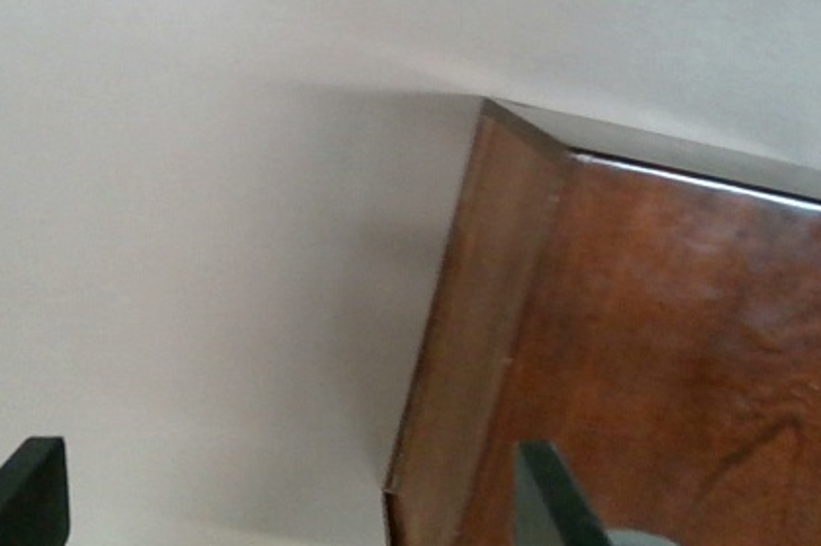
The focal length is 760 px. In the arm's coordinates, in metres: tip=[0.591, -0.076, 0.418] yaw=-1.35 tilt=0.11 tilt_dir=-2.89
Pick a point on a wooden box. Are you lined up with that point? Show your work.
Wooden box: pixel (706, 404)
Spot straight below the gripper: (321, 163)
Gap right in the image: about 0.203 m
Gap up in the image: about -0.098 m
Image right, in the arm's axes = (cos(yaw), sin(yaw)) = (cos(-1.35), sin(-1.35)) = (0.219, -0.976)
Image up, in the arm's axes = (-sin(yaw), cos(yaw)) = (0.976, 0.219)
Move = gap right * image right + gap up * image up = 0.203 * (0.219, -0.976) + (-0.098) * (0.976, 0.219) = (-0.051, -0.220) m
Goal = tip + move = (0.591, -0.076) + (-0.051, -0.220) = (0.540, -0.296) m
Distance to move = sqrt((-0.051)^2 + (-0.220)^2) = 0.226 m
Lined up (within 0.02 m)? 0.226 >= 0.02, so no
